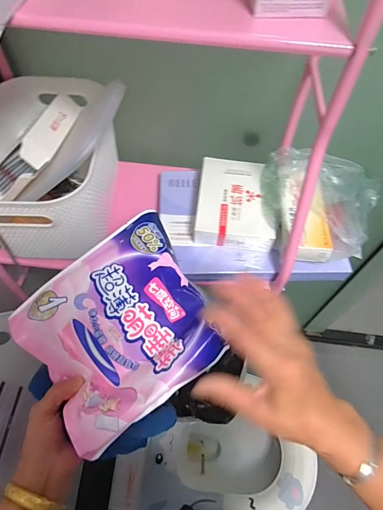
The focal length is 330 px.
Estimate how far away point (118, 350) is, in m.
0.361
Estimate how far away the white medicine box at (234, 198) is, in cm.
53.3
